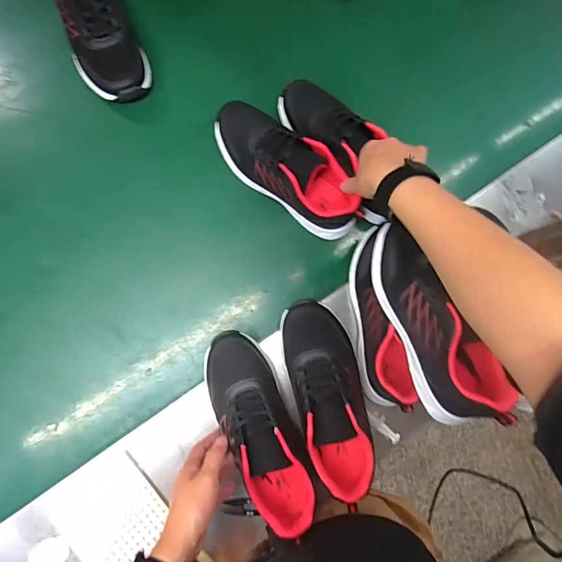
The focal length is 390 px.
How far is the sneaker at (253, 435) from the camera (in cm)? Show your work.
Edge pixels: (220, 333), (303, 533)
True size across the view: about 28.5 cm
Size in the image = sqrt((303 - 220)^2 + (533 - 333)^2) = 217 px
Distance = focal length * true size / size in the image = 390 * 28.5 / 217 = 51.2 cm
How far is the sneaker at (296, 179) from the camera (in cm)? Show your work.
Edge pixels: (215, 117), (355, 220)
True size across the view: about 26.6 cm
Size in the image = sqrt((355 - 215)^2 + (220 - 117)^2) = 174 px
Distance = focal length * true size / size in the image = 390 * 26.6 / 174 = 59.6 cm
